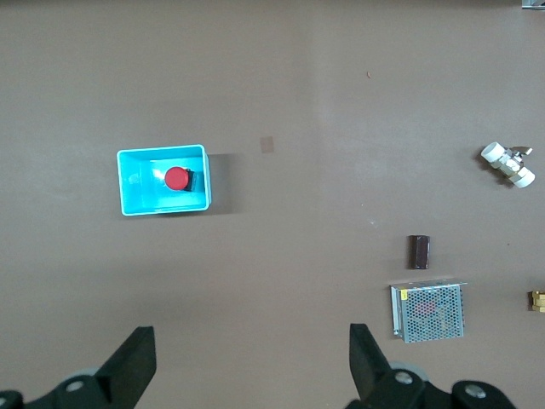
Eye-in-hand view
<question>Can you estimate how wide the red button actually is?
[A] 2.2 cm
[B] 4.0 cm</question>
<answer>[B]</answer>
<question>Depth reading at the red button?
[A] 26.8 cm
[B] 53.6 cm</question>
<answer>[B]</answer>
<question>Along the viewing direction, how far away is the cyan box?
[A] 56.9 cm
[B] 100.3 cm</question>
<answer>[A]</answer>
